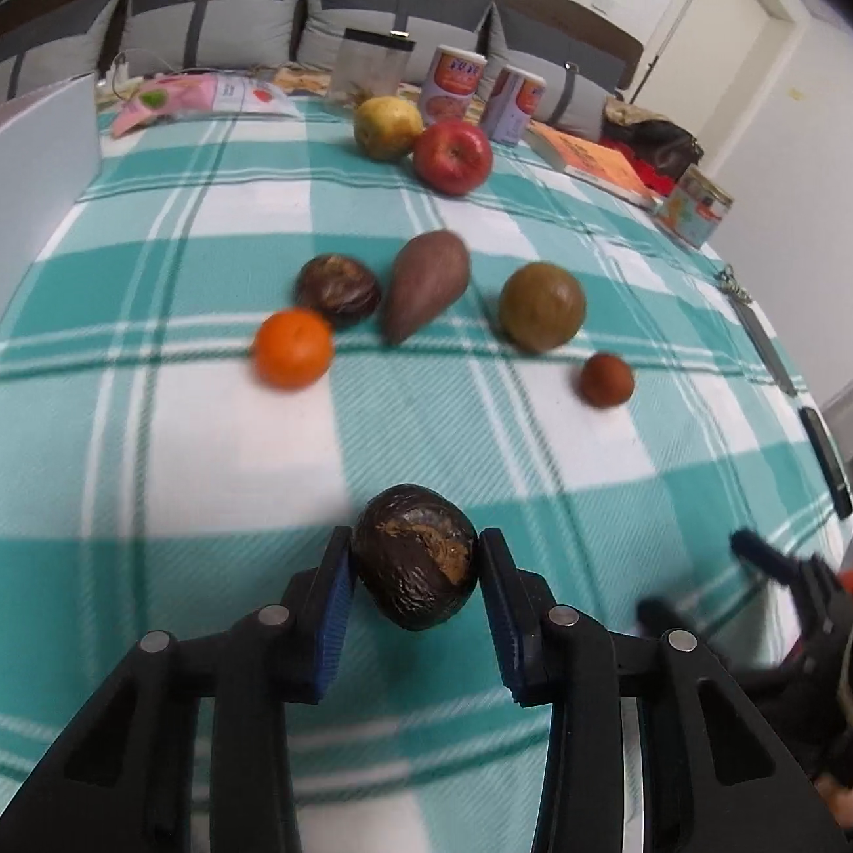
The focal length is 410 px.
Prompt: If you slide a card upward over the picture from the bottom, which of the dark wrinkled fruit at (414, 546) or the reddish fruit at (451, 152) disappears sooner?
Response: The dark wrinkled fruit

Prompt: Which of the dark wrinkled fruit at (414, 546) or the reddish fruit at (451, 152) sits with a smaller gap to the image's upper border?
Response: The reddish fruit

